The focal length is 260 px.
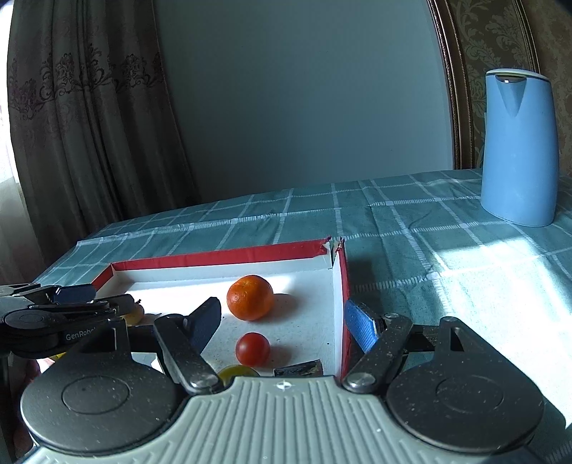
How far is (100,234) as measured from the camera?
60.2 cm

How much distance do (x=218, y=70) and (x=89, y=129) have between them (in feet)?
2.029

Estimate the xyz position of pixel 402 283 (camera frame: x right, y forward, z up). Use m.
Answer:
(0.118, 0.243, -0.044)

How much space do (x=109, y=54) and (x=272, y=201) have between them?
3.502 ft

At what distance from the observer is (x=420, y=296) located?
0.714 ft

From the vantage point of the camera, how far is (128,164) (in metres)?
0.937

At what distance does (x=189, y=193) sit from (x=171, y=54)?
2.519ft

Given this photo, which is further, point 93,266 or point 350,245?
point 93,266

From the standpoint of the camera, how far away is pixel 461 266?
0.783ft

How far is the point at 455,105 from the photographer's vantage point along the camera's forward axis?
2.178ft

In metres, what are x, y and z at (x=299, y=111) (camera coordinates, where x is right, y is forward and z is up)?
(0.067, 0.991, 0.510)

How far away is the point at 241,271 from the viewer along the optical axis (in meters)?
0.306

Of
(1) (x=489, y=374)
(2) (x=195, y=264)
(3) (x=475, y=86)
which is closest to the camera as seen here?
(1) (x=489, y=374)

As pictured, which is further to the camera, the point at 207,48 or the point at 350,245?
the point at 207,48

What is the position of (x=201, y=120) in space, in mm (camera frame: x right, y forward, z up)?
(-391, 1162, 568)

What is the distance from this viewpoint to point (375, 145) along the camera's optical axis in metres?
0.941

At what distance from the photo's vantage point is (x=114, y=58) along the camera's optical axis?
83.5 centimetres

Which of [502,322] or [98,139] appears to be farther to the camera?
[98,139]

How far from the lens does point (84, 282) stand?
14.32 inches

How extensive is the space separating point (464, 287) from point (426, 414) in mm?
223

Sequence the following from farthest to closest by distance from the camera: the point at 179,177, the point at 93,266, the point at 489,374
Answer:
the point at 179,177 → the point at 93,266 → the point at 489,374

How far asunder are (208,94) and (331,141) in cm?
61.4

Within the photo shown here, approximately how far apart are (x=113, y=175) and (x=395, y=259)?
42.35 inches
